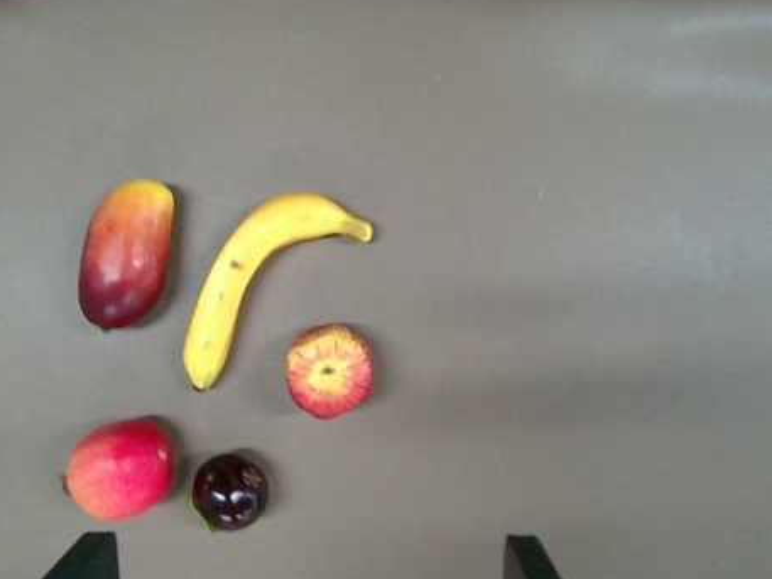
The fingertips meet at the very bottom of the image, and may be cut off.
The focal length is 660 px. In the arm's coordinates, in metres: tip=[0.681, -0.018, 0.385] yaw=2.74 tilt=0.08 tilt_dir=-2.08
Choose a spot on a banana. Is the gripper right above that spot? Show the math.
Banana: at (288, 220)
Spot straight below the gripper: (335, 402)
Error right in the image: about -0.034 m
Error up in the image: about 0.140 m
Image right, in the arm's axes = (cos(yaw), sin(yaw)) = (cos(2.74), sin(2.74)) = (-0.920, 0.391)
Image up, in the arm's axes = (-sin(yaw), cos(yaw)) = (-0.391, -0.920)
Move = error right * image right + error up * image up = -0.034 * (-0.920, 0.391) + 0.140 * (-0.391, -0.920) = (-0.023, -0.142) m
Goal = tip + move = (0.681, -0.018) + (-0.023, -0.142) = (0.658, -0.160) m
Length of the move = sqrt((-0.023)^2 + (-0.142)^2) = 0.144 m
Lined up (within 0.02 m)? 0.144 >= 0.02, so no
